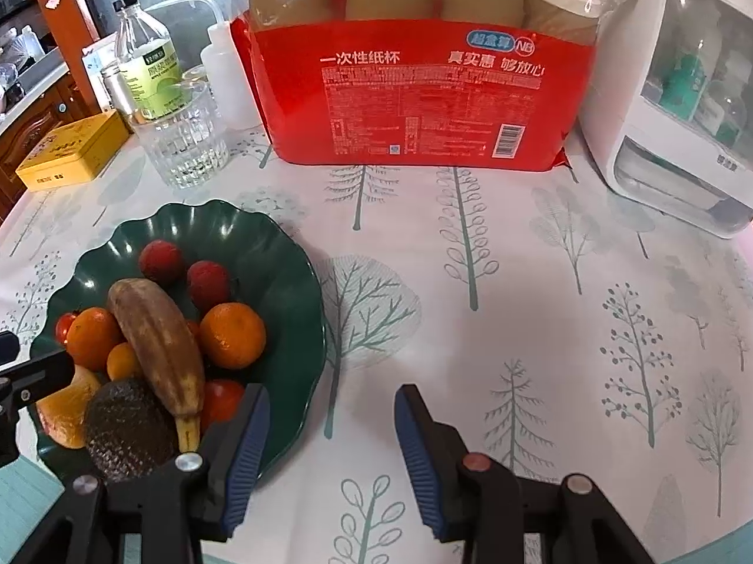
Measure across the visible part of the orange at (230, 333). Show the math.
Real size ≈ 3.9 cm
Edge pixels: (208, 312), (256, 359)
Size in the image = √((256 - 208)² + (359 - 312)²) = 67 px
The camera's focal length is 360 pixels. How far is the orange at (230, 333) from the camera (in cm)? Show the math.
Depth = focal length × real size / size in the image = 360 × 3.9 / 67 = 21.0 cm
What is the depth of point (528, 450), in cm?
17.6
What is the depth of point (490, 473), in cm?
7.1
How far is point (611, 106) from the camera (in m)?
0.216
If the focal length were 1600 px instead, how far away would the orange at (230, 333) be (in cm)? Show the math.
Depth = focal length × real size / size in the image = 1600 × 3.9 / 67 = 93.1 cm
